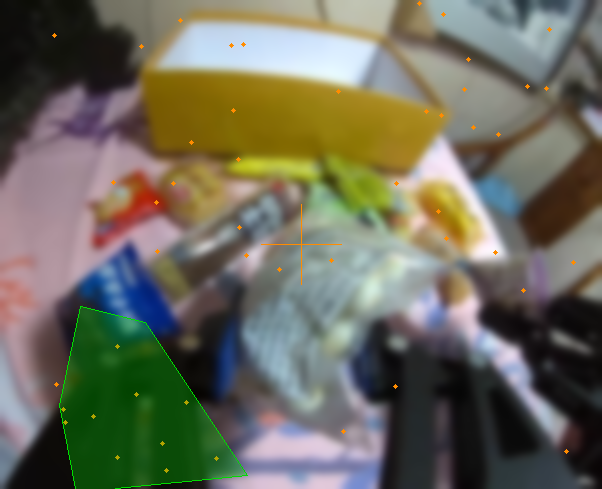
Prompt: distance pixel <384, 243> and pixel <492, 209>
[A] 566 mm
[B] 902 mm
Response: B

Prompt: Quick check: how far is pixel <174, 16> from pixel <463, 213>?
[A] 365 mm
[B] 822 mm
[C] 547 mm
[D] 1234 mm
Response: C

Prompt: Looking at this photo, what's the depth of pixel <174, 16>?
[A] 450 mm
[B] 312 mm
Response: B

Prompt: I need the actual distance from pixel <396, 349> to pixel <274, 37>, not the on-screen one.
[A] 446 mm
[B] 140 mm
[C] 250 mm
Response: A

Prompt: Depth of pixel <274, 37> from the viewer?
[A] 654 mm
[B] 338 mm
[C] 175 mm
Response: B

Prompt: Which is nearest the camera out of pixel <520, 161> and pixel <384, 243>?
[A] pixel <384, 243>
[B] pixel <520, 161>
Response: A

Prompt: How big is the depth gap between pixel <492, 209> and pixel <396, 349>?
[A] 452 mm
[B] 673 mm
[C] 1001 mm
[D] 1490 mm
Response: B

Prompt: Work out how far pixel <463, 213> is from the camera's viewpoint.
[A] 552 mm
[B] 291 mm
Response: B

